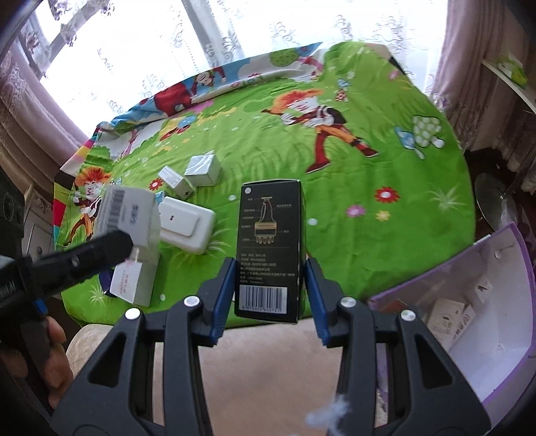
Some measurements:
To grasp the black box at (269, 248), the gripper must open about 4.0 centimeters.
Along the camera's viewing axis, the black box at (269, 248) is 11.4 centimeters out.
